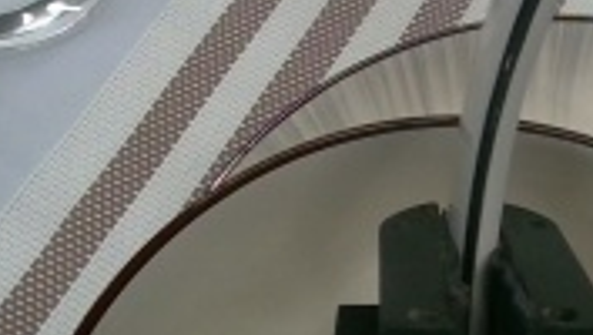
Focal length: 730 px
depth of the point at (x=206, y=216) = 0.11 m
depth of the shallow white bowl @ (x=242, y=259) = 0.11 m
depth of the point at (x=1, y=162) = 0.19 m
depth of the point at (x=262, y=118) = 0.19 m
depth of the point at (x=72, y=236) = 0.18 m
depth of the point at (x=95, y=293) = 0.18 m
